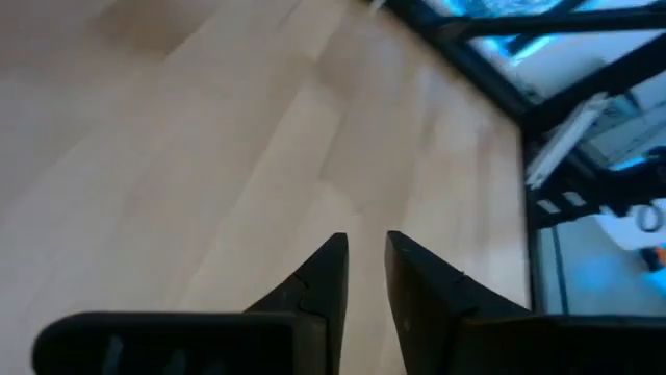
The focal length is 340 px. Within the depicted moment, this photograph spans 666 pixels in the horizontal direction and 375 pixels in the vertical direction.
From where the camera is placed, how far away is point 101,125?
0.674ft

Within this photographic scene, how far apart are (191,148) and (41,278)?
0.11 meters

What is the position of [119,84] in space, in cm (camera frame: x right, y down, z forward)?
(-14.4, -7.1, 22.2)

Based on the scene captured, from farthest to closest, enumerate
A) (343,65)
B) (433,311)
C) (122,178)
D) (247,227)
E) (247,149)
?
(343,65) > (247,149) > (247,227) > (122,178) > (433,311)

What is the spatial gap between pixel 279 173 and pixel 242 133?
0.134 ft

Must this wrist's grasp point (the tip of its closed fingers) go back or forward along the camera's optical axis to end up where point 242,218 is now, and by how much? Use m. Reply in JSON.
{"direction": "forward", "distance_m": 0.121}

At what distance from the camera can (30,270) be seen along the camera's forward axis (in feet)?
0.53

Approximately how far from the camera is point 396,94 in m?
0.40

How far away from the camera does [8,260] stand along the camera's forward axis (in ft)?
0.52

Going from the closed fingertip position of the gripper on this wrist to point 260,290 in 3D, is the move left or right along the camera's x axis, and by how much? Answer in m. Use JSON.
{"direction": "left", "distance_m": 0.059}

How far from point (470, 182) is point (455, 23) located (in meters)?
0.22

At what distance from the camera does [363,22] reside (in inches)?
16.57

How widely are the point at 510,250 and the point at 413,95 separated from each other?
0.21m

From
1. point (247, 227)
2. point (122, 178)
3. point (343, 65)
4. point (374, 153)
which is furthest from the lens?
point (343, 65)

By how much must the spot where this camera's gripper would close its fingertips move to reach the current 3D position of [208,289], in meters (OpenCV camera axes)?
(-0.087, 0.040, 0.092)

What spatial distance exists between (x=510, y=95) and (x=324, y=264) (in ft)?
1.74

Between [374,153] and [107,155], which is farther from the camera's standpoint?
[374,153]

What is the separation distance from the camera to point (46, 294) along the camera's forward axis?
16.1 centimetres

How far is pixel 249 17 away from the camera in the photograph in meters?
0.31

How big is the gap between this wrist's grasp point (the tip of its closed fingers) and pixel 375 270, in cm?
17.1

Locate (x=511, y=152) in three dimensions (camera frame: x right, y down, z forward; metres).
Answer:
(0.254, -0.056, 0.486)

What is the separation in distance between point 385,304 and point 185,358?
0.25m

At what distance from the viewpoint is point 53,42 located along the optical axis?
0.21 meters

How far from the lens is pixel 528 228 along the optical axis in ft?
1.36

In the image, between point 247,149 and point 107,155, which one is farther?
point 247,149

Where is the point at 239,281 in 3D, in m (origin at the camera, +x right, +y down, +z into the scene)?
(-0.061, 0.057, 0.213)

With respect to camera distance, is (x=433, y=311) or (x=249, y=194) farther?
(x=249, y=194)
